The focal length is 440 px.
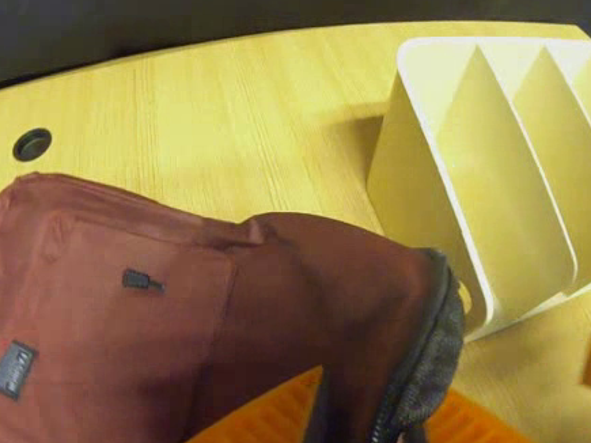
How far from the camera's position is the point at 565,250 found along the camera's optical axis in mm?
294

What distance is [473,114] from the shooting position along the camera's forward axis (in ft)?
1.23

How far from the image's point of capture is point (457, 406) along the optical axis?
11.4 cm

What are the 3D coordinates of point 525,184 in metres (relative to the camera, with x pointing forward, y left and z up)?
(0.328, -0.192, 0.035)

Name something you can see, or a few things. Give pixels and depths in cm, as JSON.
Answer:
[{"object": "maroon schoolbag", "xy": [93, 322], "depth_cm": 33.8}, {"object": "wooden table", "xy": [201, 105], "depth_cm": 54.1}]

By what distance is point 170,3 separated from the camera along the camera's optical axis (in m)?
0.47

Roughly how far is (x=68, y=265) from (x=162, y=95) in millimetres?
305

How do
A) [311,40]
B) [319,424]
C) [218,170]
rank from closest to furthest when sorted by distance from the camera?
[319,424] → [218,170] → [311,40]

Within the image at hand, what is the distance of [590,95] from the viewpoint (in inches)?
15.37

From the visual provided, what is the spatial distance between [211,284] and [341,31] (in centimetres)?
49.9

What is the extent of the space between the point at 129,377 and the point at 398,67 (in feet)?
1.18

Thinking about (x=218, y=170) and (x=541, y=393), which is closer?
(x=541, y=393)

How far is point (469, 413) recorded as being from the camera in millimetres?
109

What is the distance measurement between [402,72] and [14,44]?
0.51 meters

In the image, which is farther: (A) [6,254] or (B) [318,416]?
(A) [6,254]

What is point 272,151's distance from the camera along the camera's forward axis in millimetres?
503

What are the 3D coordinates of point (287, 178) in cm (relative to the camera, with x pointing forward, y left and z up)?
(48.4, 1.0, 5.4)

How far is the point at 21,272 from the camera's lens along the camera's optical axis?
0.34 m
